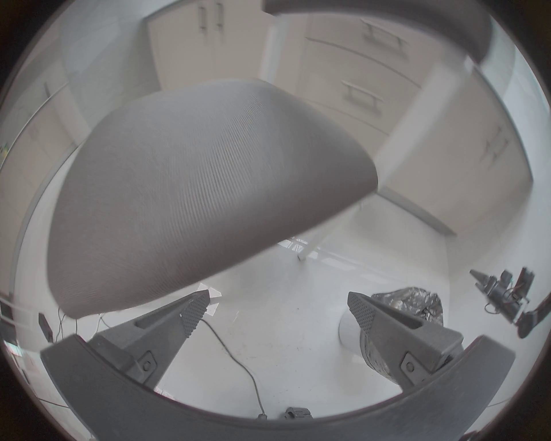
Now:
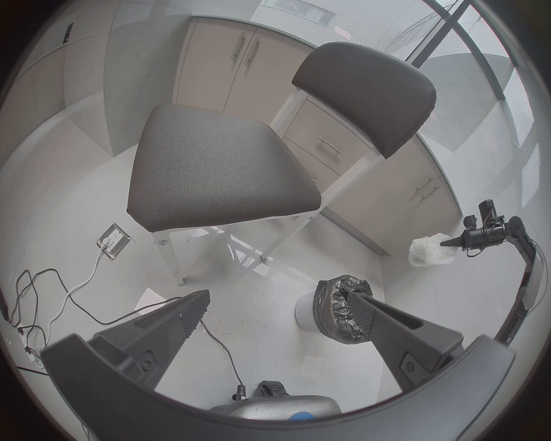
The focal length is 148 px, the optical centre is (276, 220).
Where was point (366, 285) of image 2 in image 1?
[436, 300]
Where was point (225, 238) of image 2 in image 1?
hidden
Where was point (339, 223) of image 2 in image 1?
[393, 199]
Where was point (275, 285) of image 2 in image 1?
[312, 296]
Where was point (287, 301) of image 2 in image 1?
[329, 316]
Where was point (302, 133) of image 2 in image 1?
[320, 86]
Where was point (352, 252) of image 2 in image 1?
[412, 236]
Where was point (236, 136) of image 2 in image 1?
[177, 105]
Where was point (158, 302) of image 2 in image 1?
hidden
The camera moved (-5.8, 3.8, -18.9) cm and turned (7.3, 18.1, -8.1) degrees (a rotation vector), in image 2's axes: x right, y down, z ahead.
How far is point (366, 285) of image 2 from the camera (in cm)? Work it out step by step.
Same point in image 1: (436, 300)
Lens distortion: too large to triangulate
Estimated depth: about 50.7 cm
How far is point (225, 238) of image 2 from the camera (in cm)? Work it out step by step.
Same point in image 1: hidden, so can't triangulate
Estimated depth: about 64.6 cm
